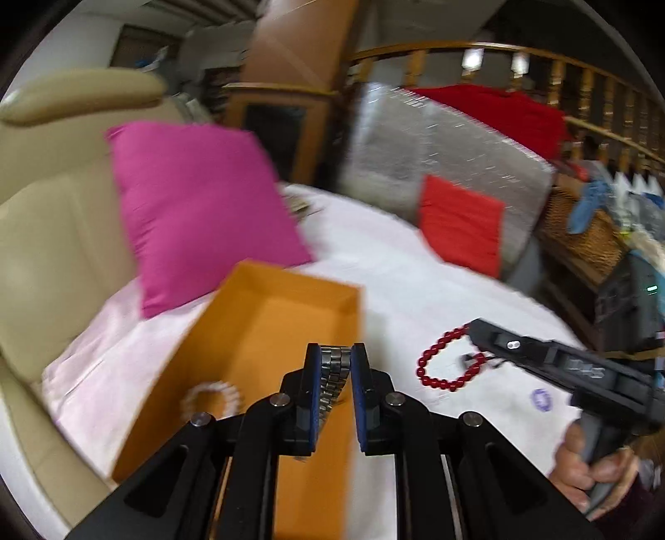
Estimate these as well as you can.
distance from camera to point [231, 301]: 37.5cm
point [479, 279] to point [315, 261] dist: 55.3cm
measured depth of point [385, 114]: 89.0cm
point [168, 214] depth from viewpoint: 31.4cm
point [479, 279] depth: 75.0cm
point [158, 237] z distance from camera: 30.6cm
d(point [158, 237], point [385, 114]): 100.2cm
